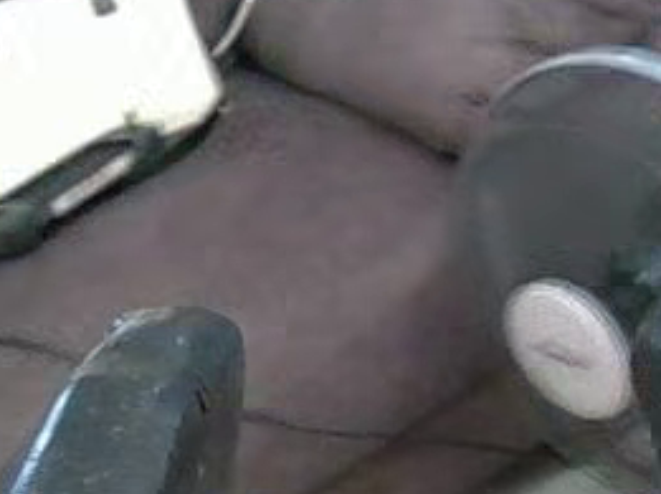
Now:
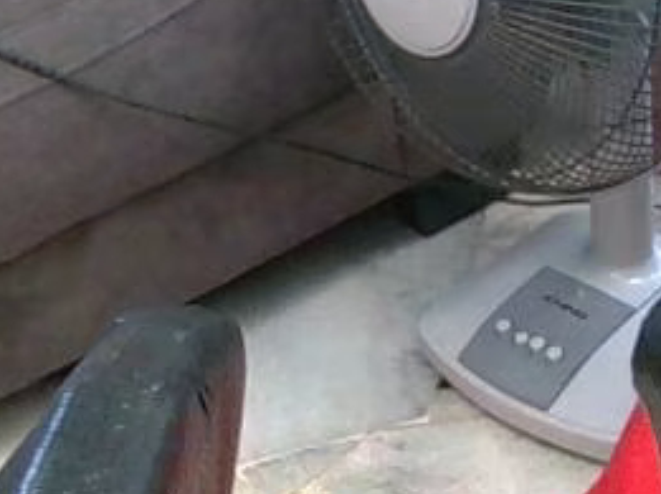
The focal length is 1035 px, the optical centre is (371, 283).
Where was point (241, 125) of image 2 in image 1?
[407, 422]
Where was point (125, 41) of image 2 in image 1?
[307, 376]
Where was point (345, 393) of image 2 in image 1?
out of view
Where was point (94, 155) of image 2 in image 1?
[284, 470]
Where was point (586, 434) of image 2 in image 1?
out of view
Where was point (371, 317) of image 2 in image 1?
out of view
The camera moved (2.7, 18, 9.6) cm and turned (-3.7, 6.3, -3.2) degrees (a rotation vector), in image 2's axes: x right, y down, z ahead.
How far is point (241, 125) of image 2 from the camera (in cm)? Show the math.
Same point in image 1: (407, 422)
Lens distortion: small
Corrected for the turn = (407, 422) rotated by (3.7, -6.3, 3.2) degrees = (287, 353)
Shift in y = 353 - 125 = 228 px
Pixels from centre = 353 - 283 = 70 px
Depth = (focal length * move down - pixels from centre * move ahead) / shift = (1035 * 18 - 70 * 9.6) / 228 = (18630 - 672) / 228 = 17958 / 228 = 78.8 cm
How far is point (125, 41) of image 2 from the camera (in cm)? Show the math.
Same point in image 1: (307, 376)
Lens distortion: small
Corrected for the turn = (307, 376) rotated by (3.7, -6.3, 3.2) degrees = (189, 303)
Shift in y = 303 - 41 = 262 px
Pixels from centre = 303 - 283 = 20 px
Depth = (focal length * move down - pixels from centre * move ahead) / shift = (1035 * 18 - 20 * 9.6) / 262 = (18630 - 192) / 262 = 18438 / 262 = 70.4 cm
